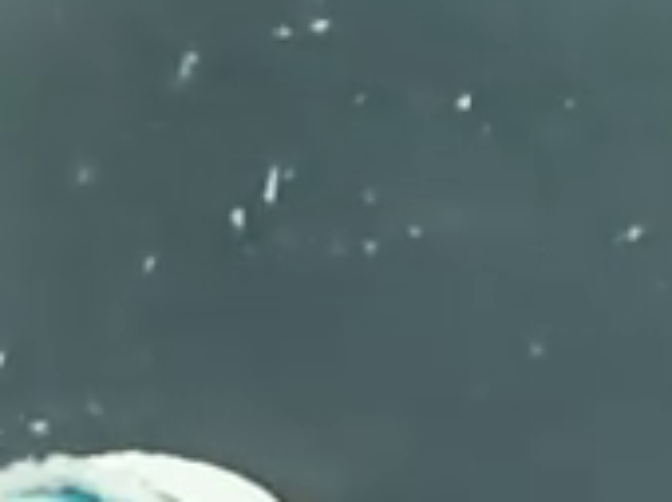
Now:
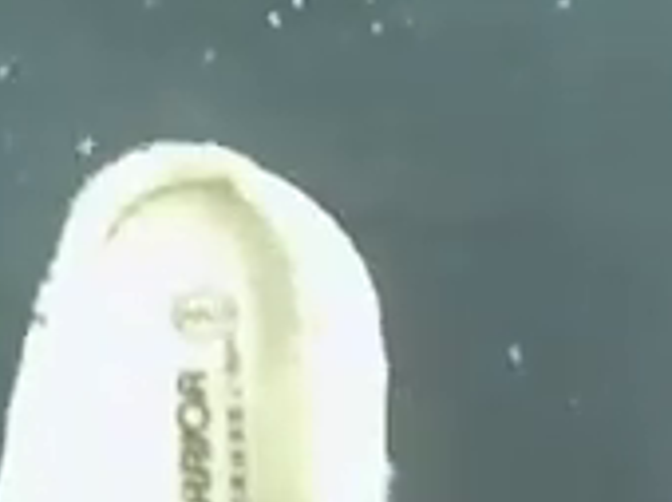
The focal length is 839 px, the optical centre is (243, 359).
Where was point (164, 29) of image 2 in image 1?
[109, 224]
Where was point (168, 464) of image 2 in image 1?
out of view
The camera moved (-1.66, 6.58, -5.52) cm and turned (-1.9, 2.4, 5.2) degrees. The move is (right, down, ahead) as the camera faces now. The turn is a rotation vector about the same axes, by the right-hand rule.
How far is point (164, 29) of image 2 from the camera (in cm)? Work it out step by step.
Match in image 1: (109, 224)
Lens distortion: too large to triangulate
Estimated depth ≈ 23.7 cm
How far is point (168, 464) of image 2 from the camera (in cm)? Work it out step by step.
Match in image 1: out of view, so can't triangulate
Estimated depth ≈ 19.3 cm
